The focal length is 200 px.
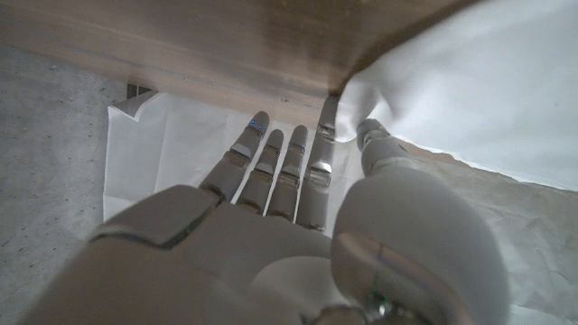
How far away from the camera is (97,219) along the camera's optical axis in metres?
0.526

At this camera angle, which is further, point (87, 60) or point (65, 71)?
point (65, 71)

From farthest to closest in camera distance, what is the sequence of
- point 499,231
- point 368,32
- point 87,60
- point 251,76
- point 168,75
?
1. point 499,231
2. point 87,60
3. point 168,75
4. point 251,76
5. point 368,32

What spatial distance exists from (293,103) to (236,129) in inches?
11.70

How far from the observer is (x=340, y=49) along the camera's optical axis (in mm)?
76

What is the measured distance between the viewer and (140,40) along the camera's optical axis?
12.5 cm

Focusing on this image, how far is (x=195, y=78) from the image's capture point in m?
0.202

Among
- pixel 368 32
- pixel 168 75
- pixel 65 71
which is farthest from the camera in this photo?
pixel 65 71

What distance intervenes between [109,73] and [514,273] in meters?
0.879

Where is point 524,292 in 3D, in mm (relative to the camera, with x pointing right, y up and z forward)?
(491, -242, 426)

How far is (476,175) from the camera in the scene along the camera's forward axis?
45.4 centimetres

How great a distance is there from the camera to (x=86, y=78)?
0.428 metres

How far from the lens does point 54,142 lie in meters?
0.400

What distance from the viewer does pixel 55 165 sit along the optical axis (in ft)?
1.345

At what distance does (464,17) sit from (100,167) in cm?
69.7

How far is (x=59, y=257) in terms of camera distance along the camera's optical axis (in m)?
0.459

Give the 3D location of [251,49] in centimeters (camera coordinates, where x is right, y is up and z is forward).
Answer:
(-2.0, 5.4, 9.7)

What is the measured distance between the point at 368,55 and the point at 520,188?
0.623 metres

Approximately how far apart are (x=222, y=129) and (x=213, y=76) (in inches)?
12.16

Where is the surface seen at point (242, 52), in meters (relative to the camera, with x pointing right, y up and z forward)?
(-0.026, 0.056, 0.104)

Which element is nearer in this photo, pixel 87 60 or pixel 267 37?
pixel 267 37

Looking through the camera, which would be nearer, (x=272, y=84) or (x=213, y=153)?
(x=272, y=84)
